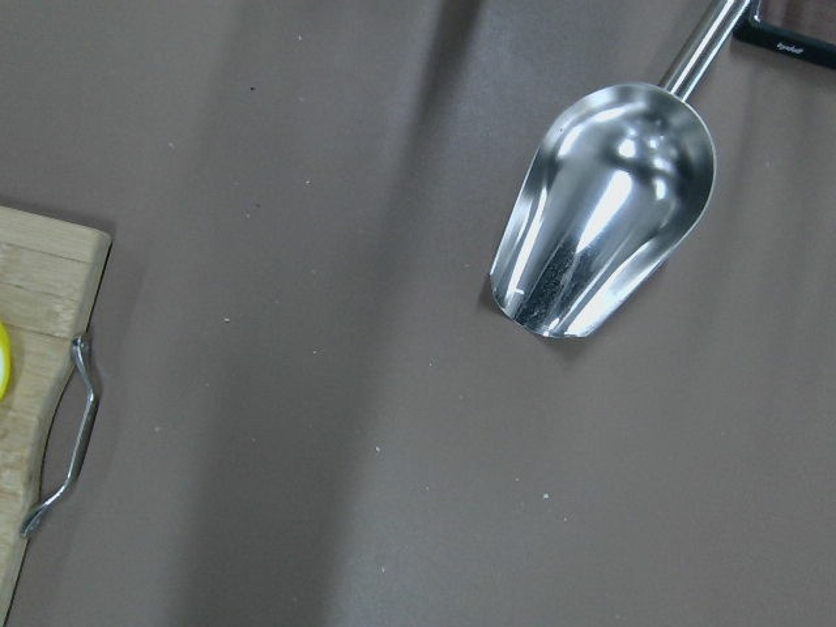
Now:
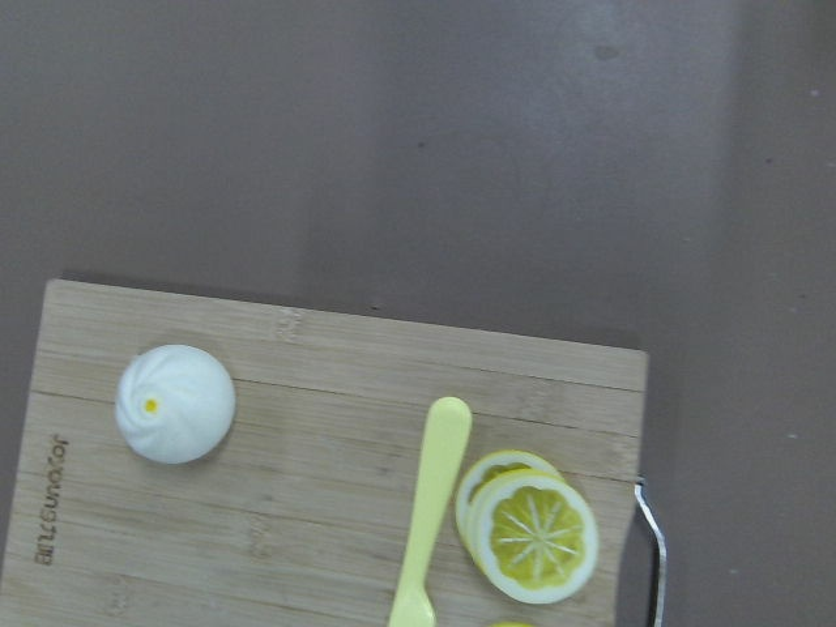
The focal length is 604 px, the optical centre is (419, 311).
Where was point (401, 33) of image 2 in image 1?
out of view
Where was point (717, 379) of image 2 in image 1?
[173, 266]
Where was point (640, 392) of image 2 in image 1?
[86, 263]
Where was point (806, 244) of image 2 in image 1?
[267, 163]
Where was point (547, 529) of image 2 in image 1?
out of view
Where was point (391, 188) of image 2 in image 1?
out of view
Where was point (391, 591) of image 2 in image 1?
out of view
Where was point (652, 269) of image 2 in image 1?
[136, 166]
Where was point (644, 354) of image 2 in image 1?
[97, 232]
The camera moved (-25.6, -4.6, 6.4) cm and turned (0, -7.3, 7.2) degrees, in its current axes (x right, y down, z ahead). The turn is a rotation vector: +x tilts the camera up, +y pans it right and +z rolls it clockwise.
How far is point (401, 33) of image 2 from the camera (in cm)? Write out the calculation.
Same point in image 1: out of view, so can't triangulate
Estimated depth ≈ 34.6 cm
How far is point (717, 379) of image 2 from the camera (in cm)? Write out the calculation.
Same point in image 1: (173, 266)
Lens distortion: small
Corrected for the turn = (173, 266) rotated by (0, 7.3, -7.2) degrees = (255, 293)
Parallax in x = 255 - 717 = -462 px
Pixels from centre = 255 - 419 = -164 px
Depth = (focal length × move right - pixels from centre × move ahead) / parallax = (604 × (-25.6) - (-164) × 6.4) / (-462) = (-15462.4 - (-1049.6)) / (-462) = -14412.8 / (-462) = 31.2 cm
